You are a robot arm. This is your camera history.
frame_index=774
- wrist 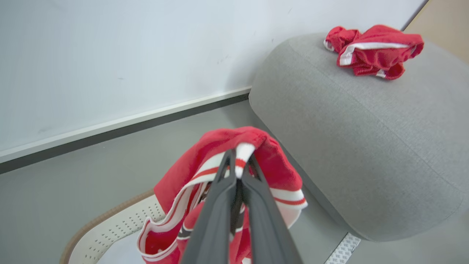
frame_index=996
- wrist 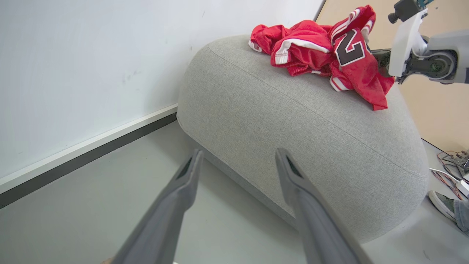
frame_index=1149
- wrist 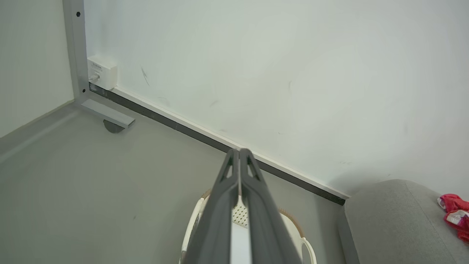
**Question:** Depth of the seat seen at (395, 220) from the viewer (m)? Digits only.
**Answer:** 0.486

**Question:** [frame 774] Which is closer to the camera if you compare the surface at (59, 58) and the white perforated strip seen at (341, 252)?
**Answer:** surface at (59, 58)

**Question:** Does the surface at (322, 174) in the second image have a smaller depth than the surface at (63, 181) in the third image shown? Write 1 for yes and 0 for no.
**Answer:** 1

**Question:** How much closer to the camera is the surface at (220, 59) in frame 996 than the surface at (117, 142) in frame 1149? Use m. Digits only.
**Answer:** 0.229

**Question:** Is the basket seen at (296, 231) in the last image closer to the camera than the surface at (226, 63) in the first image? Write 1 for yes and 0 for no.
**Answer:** 1

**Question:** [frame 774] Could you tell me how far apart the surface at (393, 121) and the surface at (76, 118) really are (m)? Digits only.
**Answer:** 0.721

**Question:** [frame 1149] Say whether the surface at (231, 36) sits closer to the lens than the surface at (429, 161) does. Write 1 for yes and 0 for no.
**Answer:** 1

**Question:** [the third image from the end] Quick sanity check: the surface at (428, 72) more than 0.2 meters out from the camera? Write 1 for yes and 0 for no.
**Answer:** 1

